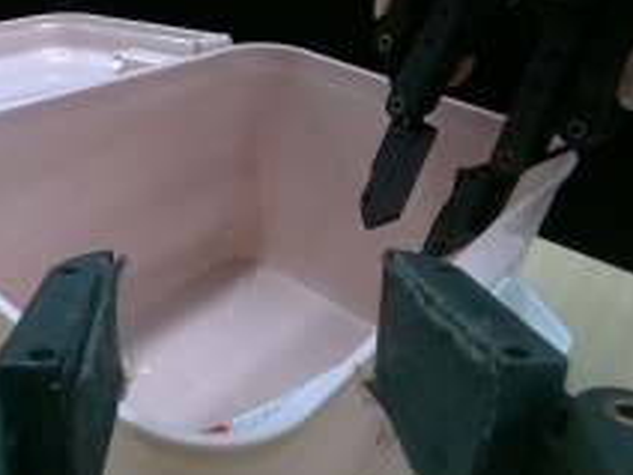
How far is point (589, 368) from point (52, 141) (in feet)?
0.952

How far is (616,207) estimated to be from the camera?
92.9 centimetres

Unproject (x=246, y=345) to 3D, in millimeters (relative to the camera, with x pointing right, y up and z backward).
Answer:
(-36, -55, -328)

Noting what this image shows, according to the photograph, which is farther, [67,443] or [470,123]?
[470,123]

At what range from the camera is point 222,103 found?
32.2 centimetres

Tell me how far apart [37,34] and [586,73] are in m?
0.319

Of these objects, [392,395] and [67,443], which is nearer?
[67,443]

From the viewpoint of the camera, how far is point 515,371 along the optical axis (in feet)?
0.238

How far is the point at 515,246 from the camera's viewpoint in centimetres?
20.1

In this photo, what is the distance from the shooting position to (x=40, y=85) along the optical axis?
1.141 feet

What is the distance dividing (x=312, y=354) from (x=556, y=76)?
0.592 ft

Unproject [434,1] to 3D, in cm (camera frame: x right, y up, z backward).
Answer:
(3.8, 8.0, -23.2)

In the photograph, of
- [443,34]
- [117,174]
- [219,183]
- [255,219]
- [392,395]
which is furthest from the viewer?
[255,219]

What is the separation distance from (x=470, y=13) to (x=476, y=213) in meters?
0.066

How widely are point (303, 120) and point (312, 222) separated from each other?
0.187ft

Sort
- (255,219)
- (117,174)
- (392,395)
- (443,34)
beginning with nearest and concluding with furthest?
(392,395), (443,34), (117,174), (255,219)

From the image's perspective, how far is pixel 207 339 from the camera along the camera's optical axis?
0.324 meters

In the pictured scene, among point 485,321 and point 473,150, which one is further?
point 473,150

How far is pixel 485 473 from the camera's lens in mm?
76

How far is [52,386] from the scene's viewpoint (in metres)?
0.066

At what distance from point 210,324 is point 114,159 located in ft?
0.348

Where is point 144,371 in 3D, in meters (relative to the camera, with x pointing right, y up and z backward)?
(-0.080, -0.063, -0.294)

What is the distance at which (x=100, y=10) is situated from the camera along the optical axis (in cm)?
134.6
